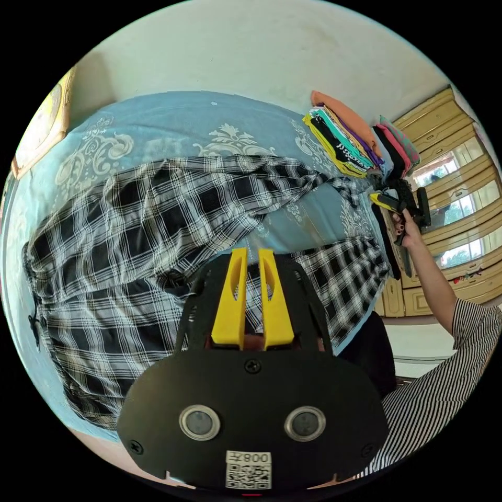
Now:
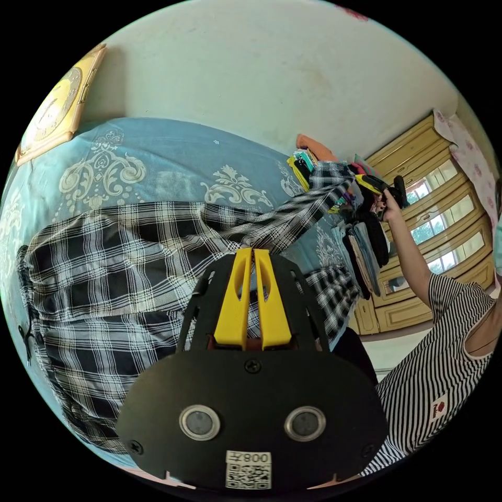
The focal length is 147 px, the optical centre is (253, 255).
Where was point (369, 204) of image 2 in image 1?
[399, 171]
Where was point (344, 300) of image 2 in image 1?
[372, 279]
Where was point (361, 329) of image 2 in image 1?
[386, 310]
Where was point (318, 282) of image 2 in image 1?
[341, 255]
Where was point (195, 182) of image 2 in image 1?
[187, 144]
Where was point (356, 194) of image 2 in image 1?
[385, 159]
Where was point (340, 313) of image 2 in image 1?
[366, 294]
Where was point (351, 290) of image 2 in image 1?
[380, 267]
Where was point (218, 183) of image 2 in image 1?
[214, 142]
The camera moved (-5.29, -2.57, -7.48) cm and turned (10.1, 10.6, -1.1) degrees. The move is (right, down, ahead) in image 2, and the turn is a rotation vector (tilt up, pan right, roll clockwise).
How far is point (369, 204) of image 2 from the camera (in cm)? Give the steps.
Same point in image 1: (399, 171)
Lens distortion: too large to triangulate
Estimated depth ≈ 93.4 cm
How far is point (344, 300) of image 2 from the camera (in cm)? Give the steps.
Same point in image 1: (372, 279)
Lens distortion: too large to triangulate
Estimated depth ≈ 58.4 cm
